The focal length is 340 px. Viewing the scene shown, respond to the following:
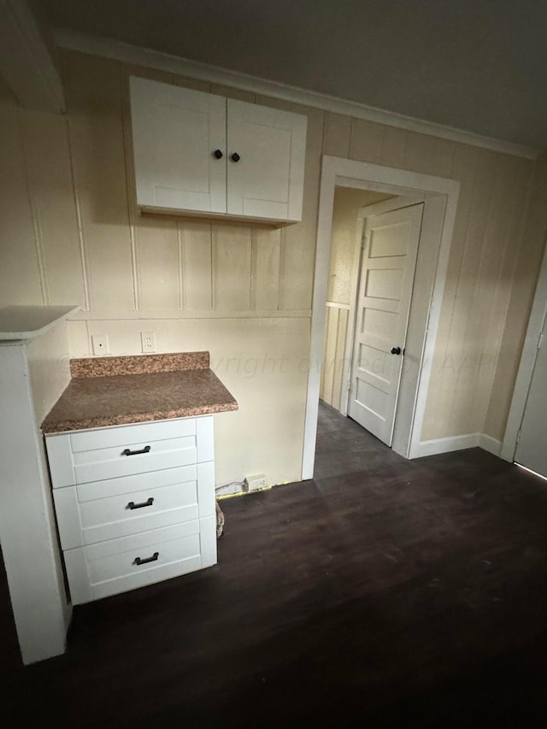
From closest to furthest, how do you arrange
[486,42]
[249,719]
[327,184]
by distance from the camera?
[249,719] → [486,42] → [327,184]

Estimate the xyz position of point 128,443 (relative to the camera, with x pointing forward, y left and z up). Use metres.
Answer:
(1.39, 0.60, -0.33)

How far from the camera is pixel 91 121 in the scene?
1.56m

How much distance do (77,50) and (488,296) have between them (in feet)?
9.92

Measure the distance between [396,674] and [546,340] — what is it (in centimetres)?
246

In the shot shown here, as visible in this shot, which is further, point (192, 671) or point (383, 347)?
point (383, 347)

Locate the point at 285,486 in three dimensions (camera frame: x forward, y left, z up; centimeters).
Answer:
(245, -8, -88)

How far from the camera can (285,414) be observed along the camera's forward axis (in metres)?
2.33

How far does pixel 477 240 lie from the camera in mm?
2584

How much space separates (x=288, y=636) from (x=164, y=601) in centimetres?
58

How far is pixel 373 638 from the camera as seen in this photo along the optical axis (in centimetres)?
143

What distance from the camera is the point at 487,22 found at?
4.28ft

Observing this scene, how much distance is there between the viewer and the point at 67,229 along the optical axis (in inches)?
64.2

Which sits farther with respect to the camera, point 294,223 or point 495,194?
point 495,194

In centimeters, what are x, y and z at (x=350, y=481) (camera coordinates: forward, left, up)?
(254, -58, -88)

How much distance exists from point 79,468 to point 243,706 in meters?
1.04

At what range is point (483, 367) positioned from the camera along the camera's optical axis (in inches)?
116

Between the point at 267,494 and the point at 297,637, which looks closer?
the point at 297,637

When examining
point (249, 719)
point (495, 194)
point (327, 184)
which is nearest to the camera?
point (249, 719)

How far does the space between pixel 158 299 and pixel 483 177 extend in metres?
2.47

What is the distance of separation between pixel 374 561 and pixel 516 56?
2.51 metres

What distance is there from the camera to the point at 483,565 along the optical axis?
71.9 inches

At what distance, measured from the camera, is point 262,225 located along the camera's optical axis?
1.94m
